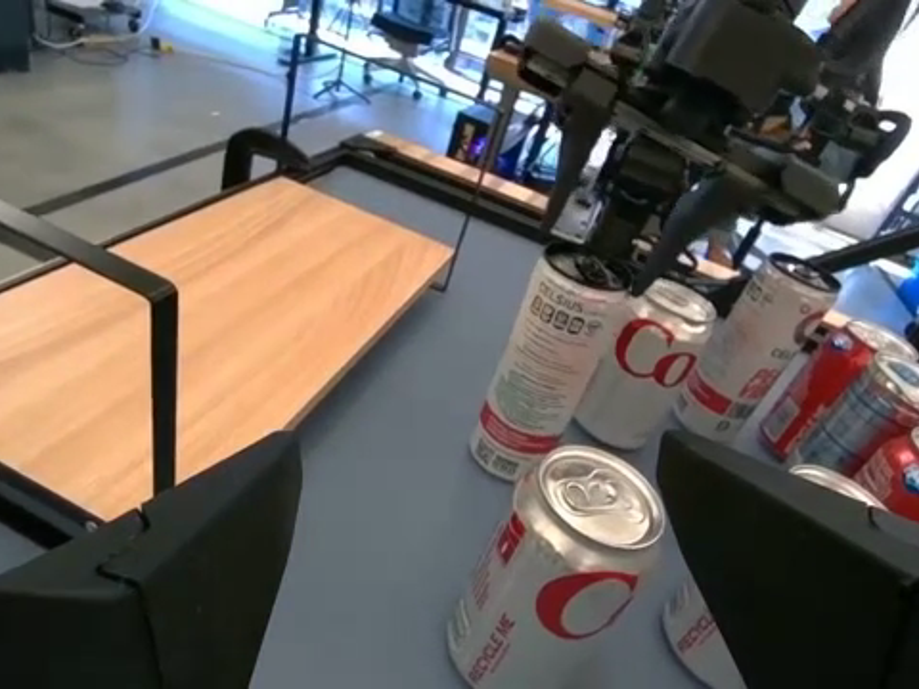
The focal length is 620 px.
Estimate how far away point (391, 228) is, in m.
0.604
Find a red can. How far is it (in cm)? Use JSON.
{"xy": [841, 360], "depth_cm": 48.8}
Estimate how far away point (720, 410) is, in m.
0.515
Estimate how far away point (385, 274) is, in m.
0.528
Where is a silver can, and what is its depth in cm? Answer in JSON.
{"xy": [577, 288], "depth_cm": 35.4}
